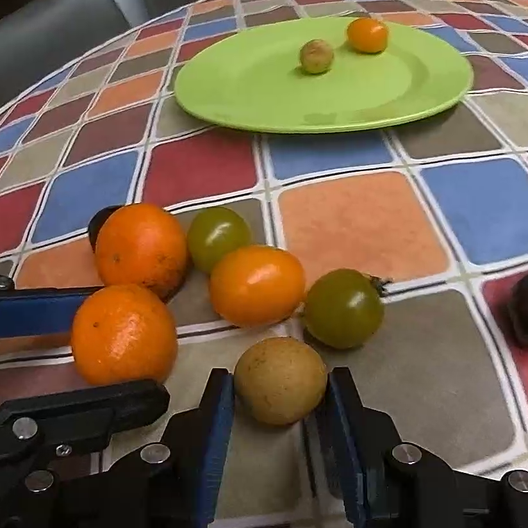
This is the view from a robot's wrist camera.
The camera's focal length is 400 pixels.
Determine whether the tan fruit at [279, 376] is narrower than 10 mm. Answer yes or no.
no
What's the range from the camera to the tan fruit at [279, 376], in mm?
roughly 107 mm
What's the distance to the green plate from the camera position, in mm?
roughly 278 mm
